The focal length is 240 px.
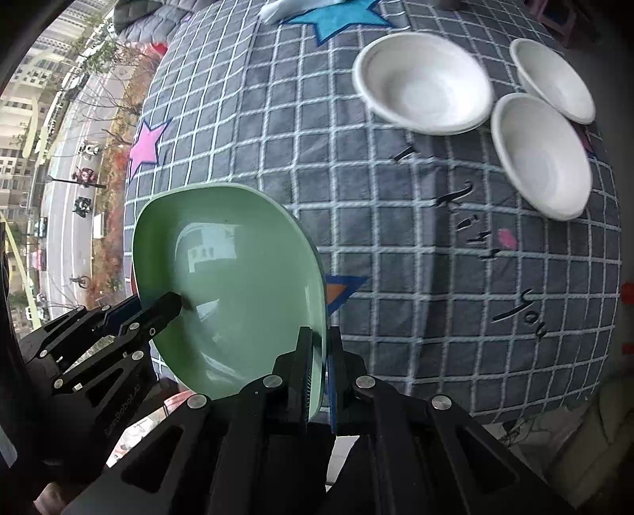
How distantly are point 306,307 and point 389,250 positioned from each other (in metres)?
0.103

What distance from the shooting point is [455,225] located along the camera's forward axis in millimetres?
180

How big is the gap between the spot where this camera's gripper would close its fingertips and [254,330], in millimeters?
40

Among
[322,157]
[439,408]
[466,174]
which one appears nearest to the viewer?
[439,408]

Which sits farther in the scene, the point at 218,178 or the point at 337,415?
the point at 218,178

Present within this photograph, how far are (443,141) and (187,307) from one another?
0.804ft

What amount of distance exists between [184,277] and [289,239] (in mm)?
79

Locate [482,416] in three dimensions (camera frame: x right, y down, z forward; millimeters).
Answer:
(158, 141, 166)

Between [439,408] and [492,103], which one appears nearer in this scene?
[439,408]

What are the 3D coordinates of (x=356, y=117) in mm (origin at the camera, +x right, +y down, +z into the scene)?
(34, -142, 193)

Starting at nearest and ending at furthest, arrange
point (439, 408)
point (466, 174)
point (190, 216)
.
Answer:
point (439, 408) < point (190, 216) < point (466, 174)

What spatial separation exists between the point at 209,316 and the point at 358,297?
0.122 meters

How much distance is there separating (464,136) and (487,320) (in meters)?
0.168

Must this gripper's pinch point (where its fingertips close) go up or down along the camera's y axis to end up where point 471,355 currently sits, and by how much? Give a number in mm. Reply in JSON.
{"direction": "down", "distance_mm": 41}

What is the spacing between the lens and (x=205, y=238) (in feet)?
0.431

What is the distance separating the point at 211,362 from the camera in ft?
0.495

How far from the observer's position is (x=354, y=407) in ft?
0.230

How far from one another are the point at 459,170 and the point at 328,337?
6.96 inches

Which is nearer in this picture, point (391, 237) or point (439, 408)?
point (439, 408)

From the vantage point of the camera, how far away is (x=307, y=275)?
0.398 ft

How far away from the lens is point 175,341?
0.147 m

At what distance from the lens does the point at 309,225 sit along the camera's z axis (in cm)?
21.3

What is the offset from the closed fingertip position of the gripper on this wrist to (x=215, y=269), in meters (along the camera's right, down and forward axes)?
(-0.063, -0.037, 0.005)

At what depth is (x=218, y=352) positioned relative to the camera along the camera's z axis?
0.148m

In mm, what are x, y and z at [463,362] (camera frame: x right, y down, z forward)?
(131, 84, 183)

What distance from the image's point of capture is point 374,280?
202mm

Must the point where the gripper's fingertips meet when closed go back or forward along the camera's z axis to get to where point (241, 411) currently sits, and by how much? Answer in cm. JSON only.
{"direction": "back", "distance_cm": 6.7}
